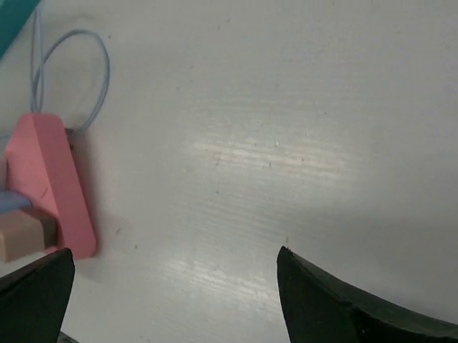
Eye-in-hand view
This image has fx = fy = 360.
To be level with the beige plug at pixel (21, 232), the gripper must still advance 7.9 centimetres.
The approach-axis offset between the TCP and the pink charger at pixel (43, 175) is 13.6 centimetres.
To line the gripper up with the pink charger at pixel (43, 175), it needs to move 11.7 centimetres left.
